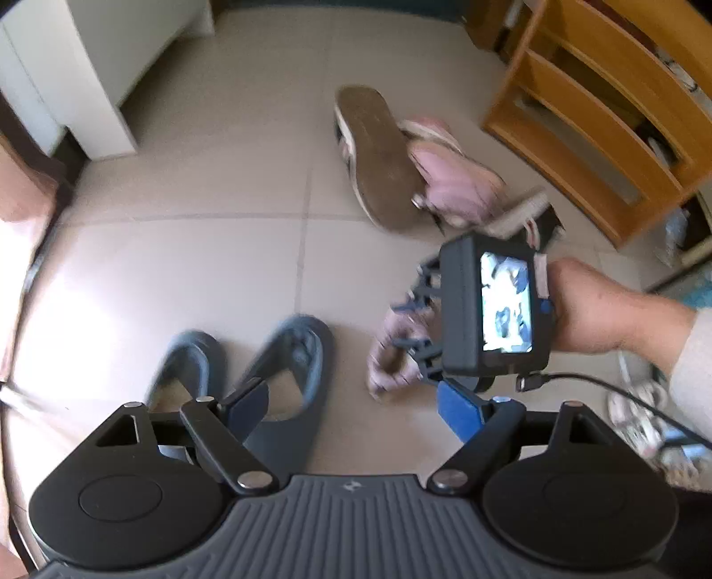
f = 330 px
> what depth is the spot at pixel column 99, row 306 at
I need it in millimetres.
426
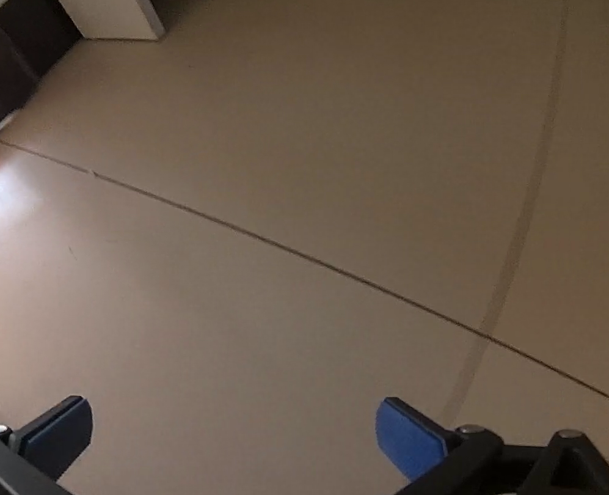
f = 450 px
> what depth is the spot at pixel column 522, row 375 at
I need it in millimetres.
196
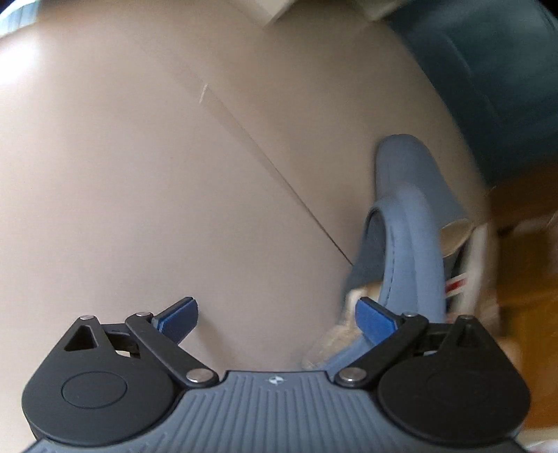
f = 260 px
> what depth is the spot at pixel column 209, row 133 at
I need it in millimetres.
209
